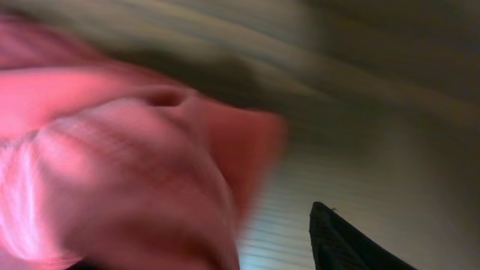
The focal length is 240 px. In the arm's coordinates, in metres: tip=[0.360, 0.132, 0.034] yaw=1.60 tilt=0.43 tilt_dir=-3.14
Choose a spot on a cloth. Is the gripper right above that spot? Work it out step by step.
Cloth: pixel (136, 161)
Spot straight below the gripper: (237, 198)
Error right in the image ≈ -0.048 m
Error up in the image ≈ 0.021 m
Image right, in the arm's axes = (cos(yaw), sin(yaw)) = (cos(1.60), sin(1.60)) = (-0.029, 1.000)
Image up, in the arm's axes = (-sin(yaw), cos(yaw)) = (-1.000, -0.029)
Move = error right × image right + error up × image up = -0.048 × (-0.029, 1.000) + 0.021 × (-1.000, -0.029) = (-0.020, -0.049) m
New position = tip + move = (0.360, 0.132) + (-0.020, -0.049) = (0.340, 0.083) m
Distance to move = √((-0.020)² + (-0.049)²) = 0.053 m
Lined up (within 0.02 m)? 0.053 ≥ 0.02, so no
